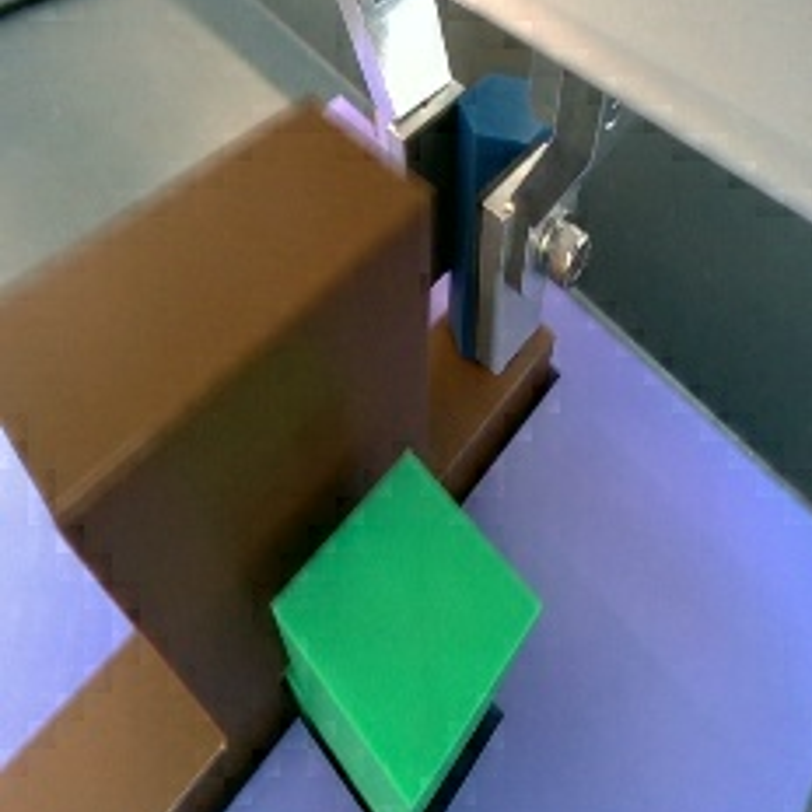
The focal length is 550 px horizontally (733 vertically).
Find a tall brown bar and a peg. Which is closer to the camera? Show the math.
Tall brown bar: pixel (211, 386), depth ≈ 6.2 cm
Peg: pixel (474, 176), depth ≈ 12.9 cm
Comparison: 6.2 < 12.9
Closer to the camera: tall brown bar
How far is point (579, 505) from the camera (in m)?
0.157
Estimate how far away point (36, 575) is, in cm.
13.3
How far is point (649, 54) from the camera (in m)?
0.066
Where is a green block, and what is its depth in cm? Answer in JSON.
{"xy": [407, 645], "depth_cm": 8.1}
